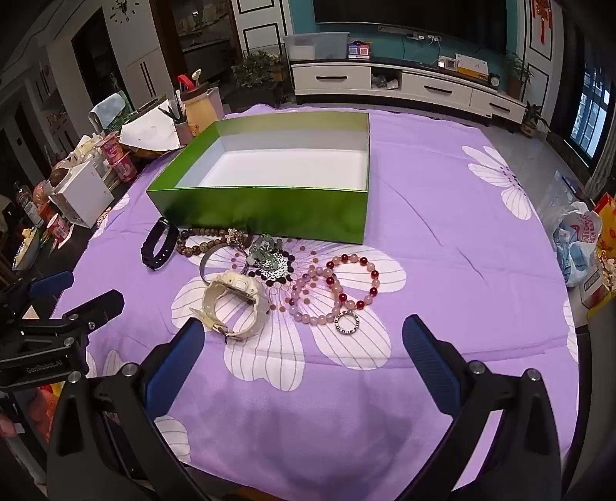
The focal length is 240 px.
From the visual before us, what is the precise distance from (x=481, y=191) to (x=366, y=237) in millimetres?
227

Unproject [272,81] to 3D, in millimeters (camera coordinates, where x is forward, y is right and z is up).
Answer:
(1606, -267, 1420)

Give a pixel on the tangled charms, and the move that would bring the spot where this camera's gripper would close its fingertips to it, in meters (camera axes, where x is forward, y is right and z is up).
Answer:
[272, 262], offset (0.124, -0.036, 0.024)

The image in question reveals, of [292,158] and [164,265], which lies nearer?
[164,265]

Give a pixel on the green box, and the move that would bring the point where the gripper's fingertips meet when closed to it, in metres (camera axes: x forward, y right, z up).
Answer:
(270, 216), offset (0.121, -0.038, 0.073)

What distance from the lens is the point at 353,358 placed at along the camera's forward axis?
186 millimetres

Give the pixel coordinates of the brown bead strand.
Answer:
[200, 241]

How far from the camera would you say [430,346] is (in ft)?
0.258

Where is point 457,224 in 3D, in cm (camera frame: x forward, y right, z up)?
(25.8, 19.7, 3.3)

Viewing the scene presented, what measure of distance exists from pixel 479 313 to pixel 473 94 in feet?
6.618

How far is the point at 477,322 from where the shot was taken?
0.600ft

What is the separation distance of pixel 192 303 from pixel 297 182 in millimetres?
217

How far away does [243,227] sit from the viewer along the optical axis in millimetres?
276

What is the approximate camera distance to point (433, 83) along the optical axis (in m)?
1.262

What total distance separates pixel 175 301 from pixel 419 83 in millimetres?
1984

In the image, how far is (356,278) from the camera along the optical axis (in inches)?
9.20

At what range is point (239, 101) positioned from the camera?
156.6cm

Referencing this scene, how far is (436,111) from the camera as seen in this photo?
1464mm

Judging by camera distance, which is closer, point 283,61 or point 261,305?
point 261,305

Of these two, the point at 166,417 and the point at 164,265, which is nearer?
the point at 166,417
